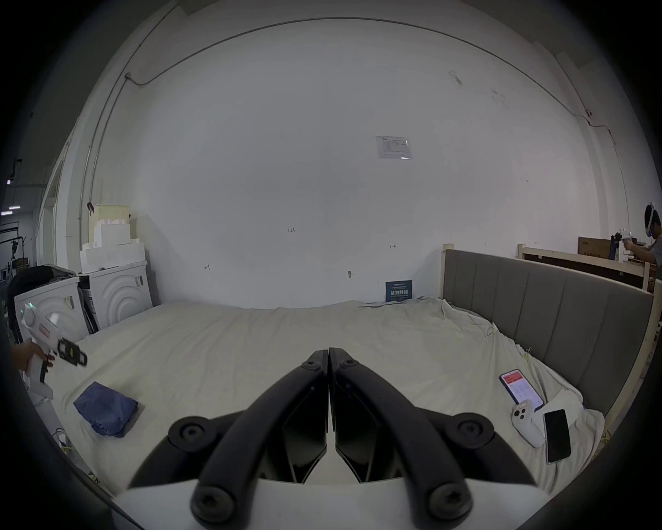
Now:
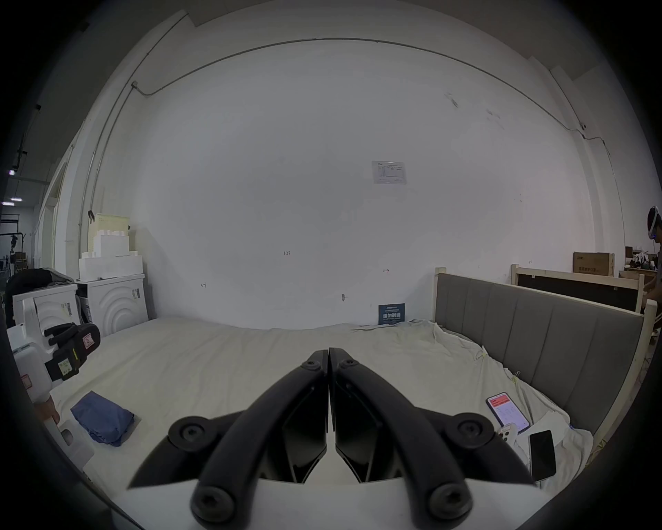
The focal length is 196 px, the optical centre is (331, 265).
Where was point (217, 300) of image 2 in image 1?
[221, 282]
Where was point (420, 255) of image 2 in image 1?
[426, 231]
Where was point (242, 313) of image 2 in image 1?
[247, 294]
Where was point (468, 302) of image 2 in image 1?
[477, 278]
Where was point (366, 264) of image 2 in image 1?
[372, 240]
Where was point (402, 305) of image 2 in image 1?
[410, 282]
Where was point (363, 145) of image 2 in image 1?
[367, 121]
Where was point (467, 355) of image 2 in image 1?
[477, 332]
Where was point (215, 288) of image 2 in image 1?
[219, 270]
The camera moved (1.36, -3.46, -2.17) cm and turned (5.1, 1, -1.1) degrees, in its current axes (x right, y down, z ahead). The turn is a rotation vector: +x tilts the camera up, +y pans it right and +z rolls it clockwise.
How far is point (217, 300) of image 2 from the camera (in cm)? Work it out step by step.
Same point in image 1: (221, 282)
Lens distortion: too large to triangulate
Depth by eye ≈ 120.2 cm
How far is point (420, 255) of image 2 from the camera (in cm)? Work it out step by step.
Same point in image 1: (426, 231)
Lens distortion: too large to triangulate
Depth by eye ≈ 117.4 cm
